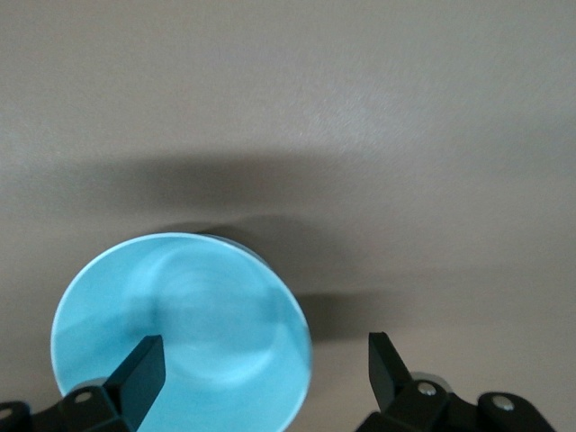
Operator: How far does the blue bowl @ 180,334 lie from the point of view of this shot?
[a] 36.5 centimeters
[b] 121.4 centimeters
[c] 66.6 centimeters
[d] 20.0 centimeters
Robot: d
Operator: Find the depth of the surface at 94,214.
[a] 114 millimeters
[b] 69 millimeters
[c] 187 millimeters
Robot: c
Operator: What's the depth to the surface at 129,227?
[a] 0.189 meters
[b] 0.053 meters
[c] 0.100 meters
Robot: a
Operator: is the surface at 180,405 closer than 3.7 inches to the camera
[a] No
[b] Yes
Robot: a
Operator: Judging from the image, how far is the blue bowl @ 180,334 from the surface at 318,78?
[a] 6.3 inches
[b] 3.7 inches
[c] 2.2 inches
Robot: a
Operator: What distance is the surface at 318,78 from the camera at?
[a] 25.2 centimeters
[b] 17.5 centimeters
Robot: b
